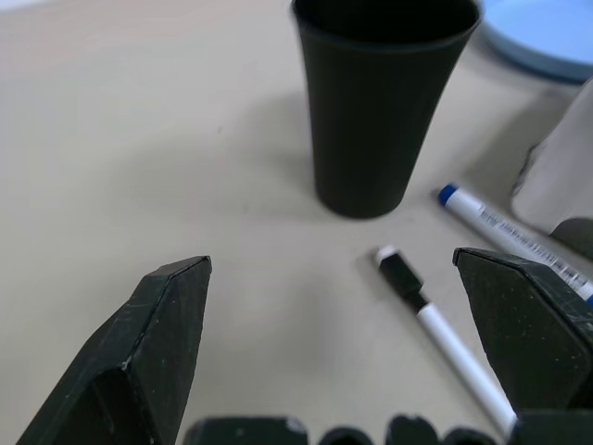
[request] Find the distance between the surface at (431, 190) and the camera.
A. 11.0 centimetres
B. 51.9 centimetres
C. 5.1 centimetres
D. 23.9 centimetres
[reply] D
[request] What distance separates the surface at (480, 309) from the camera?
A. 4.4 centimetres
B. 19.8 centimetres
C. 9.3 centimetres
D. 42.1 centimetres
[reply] C
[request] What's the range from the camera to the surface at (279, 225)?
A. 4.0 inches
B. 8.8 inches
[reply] B
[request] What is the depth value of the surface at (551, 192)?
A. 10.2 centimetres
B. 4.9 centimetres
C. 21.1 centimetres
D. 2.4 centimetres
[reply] C
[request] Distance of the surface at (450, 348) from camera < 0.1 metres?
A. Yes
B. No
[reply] B
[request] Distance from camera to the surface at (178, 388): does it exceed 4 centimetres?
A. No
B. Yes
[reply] B
